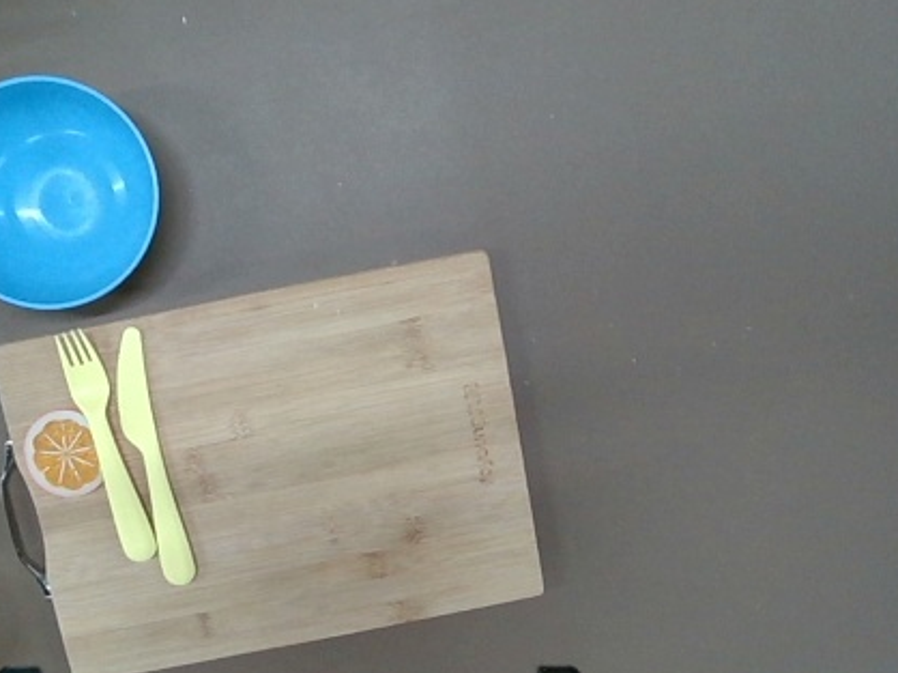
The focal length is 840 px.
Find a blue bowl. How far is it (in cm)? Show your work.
Pixel: (44, 190)
Edges: (44, 76), (44, 308)
Apparent size = 308 - 76 = 232 px
Actual size: about 13.6 cm
Distance from the camera = focal length * actual size / apparent size = 840 * 13.6 / 232 = 49.2 cm
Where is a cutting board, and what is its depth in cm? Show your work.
Pixel: (334, 413)
Edges: (37, 516), (515, 421)
Apparent size = sqrt((515 - 37)^2 + (516 - 421)^2) = 487 px
Actual size: about 32.4 cm
Distance from the camera = focal length * actual size / apparent size = 840 * 32.4 / 487 = 55.9 cm
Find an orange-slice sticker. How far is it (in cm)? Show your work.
Pixel: (59, 448)
Edges: (48, 412), (70, 495)
Apparent size = sqrt((70 - 48)^2 + (495 - 412)^2) = 86 px
Actual size: about 5.7 cm
Distance from the camera = focal length * actual size / apparent size = 840 * 5.7 / 86 = 55.7 cm
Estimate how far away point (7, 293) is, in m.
0.497
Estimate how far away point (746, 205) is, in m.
0.550
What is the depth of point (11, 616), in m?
0.573
